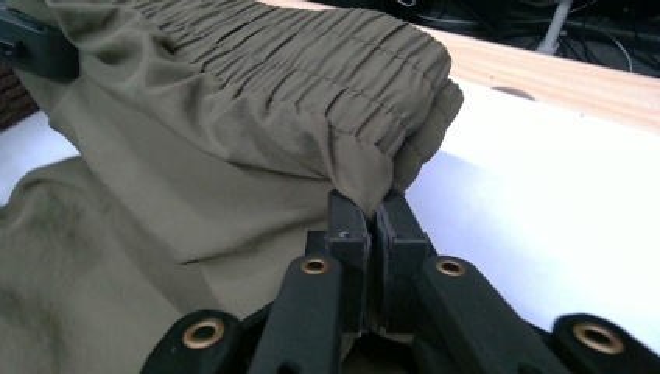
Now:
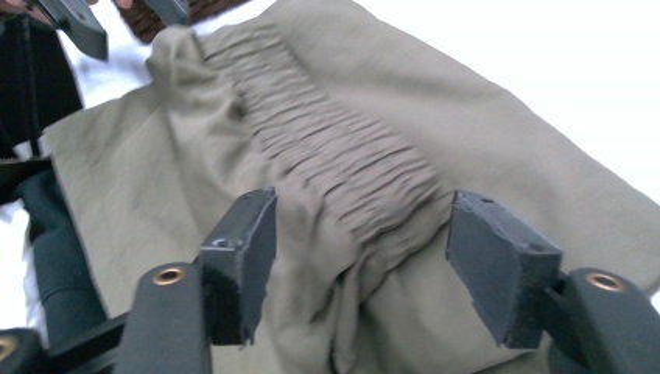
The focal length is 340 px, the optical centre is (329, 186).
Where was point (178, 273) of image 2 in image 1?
on the gripper
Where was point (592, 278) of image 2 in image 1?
on the gripper
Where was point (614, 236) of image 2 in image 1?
out of view
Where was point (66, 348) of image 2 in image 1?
on the gripper
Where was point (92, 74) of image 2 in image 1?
out of view
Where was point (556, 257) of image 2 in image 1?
on the gripper
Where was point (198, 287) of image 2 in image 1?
on the gripper
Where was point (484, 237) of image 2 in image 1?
on the gripper
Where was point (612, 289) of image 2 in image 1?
on the gripper
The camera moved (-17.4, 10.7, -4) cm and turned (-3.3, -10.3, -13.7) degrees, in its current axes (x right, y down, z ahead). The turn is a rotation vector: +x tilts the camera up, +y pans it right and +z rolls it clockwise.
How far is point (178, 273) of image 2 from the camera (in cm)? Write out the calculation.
Match in image 1: it moves with the camera, so can't triangulate
Depth ≈ 6.6 cm
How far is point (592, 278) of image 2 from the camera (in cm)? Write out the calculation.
Match in image 1: it moves with the camera, so can't triangulate
Depth ≈ 6.4 cm
